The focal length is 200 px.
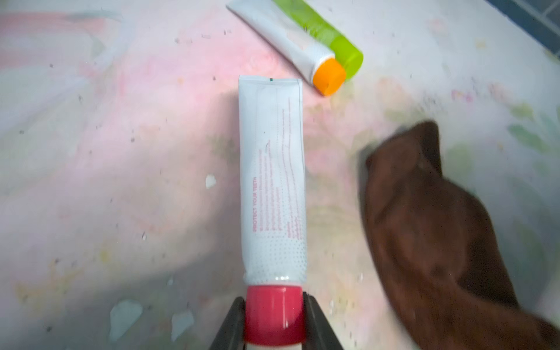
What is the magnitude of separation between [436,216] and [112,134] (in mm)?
277

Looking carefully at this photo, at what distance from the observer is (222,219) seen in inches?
5.85

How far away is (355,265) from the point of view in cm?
14.7

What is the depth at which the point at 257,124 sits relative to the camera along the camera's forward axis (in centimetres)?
12.5

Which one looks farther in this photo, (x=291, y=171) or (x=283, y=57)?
(x=283, y=57)

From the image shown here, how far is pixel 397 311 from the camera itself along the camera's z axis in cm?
14.0

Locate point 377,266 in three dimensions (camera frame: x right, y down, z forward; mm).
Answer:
(78, 60, 149)

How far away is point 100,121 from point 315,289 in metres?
0.210

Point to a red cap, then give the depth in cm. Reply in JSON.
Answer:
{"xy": [274, 314], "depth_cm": 7.1}

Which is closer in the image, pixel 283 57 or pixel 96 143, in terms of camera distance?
pixel 96 143

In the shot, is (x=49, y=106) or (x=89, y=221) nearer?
(x=89, y=221)

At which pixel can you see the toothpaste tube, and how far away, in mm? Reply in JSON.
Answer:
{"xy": [273, 181], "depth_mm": 106}

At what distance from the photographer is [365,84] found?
0.218 m

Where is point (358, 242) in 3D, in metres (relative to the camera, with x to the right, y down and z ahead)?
(0.065, 0.044, 0.154)

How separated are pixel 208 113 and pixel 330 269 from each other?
0.161m

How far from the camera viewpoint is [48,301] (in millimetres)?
116

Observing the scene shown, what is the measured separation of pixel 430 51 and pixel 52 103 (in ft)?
1.360

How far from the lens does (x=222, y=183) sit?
0.158m

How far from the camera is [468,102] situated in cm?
23.4
